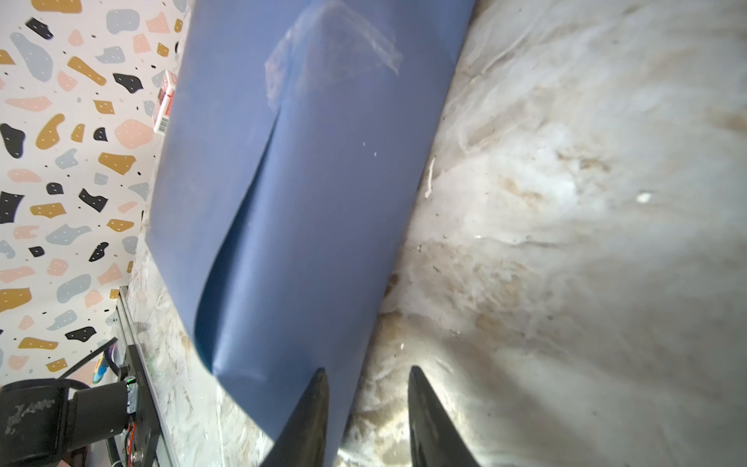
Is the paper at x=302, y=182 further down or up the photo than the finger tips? up
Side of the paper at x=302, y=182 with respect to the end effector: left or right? left
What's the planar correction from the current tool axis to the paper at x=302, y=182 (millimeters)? 19 left, then 64 up
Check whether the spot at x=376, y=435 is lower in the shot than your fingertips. yes
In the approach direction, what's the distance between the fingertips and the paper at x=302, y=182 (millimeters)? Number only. 17
